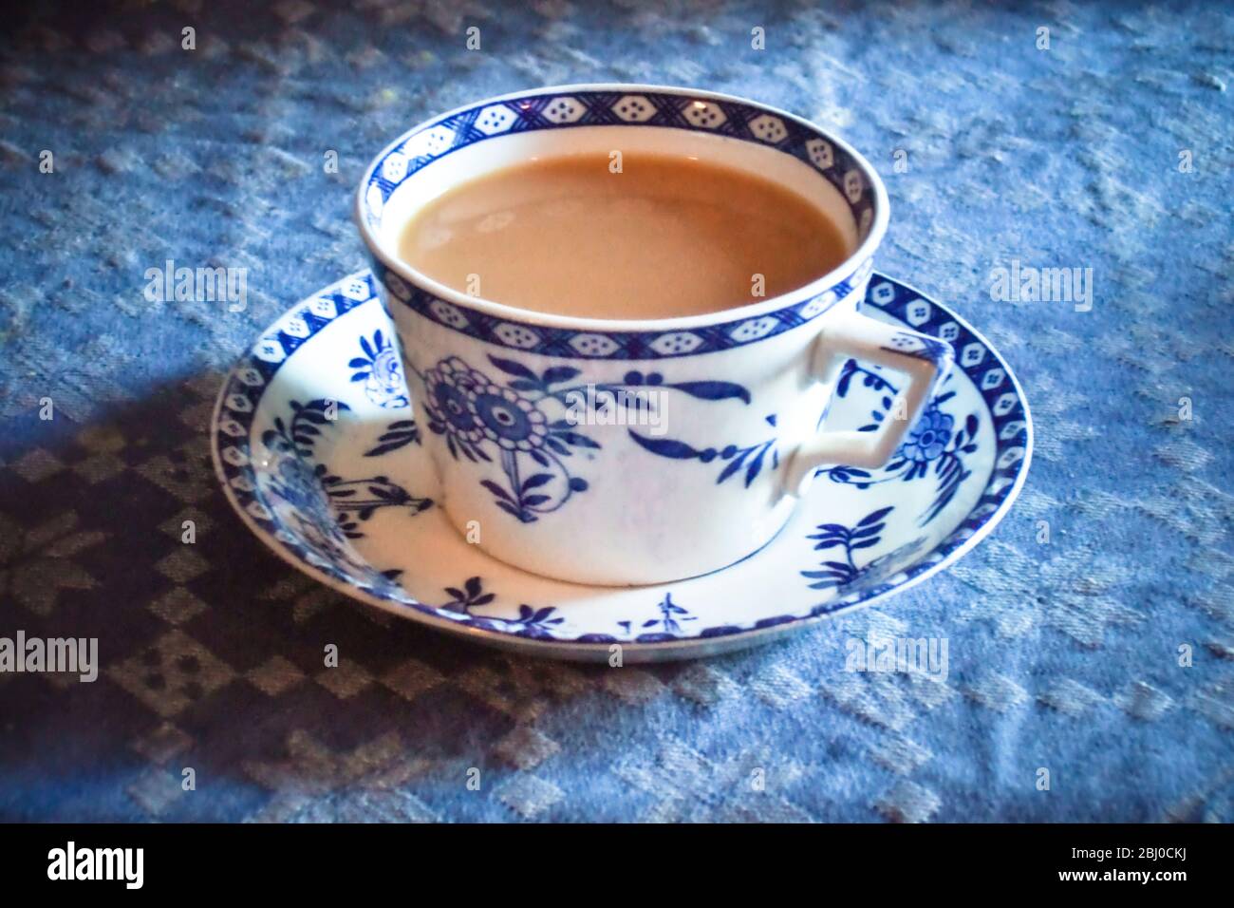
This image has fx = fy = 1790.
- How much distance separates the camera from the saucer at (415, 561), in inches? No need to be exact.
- It's 13 inches away.
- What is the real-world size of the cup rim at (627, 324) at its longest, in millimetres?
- 84 millimetres, roughly.
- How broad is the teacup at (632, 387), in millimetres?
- Maybe 85 millimetres.
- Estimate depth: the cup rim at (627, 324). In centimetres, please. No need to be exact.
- The cup rim at (627, 324) sits about 28 centimetres away.
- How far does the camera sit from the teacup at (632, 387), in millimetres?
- I'd estimate 283 millimetres.
